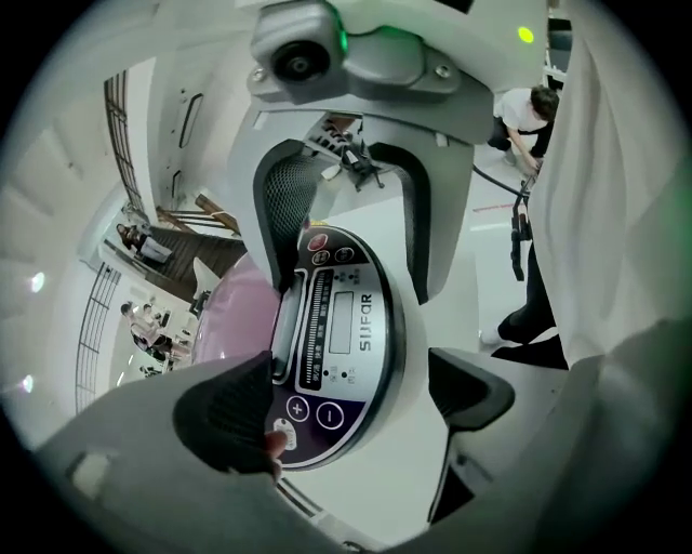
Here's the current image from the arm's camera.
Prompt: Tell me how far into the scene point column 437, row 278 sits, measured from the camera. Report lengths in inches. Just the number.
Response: 4.1

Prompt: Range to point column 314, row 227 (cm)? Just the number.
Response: 16.5

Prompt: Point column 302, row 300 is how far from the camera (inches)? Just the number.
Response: 4.5

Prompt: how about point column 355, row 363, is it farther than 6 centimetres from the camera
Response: yes

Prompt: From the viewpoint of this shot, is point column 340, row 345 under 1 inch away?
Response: no

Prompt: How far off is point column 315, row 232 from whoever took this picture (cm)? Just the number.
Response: 16.0

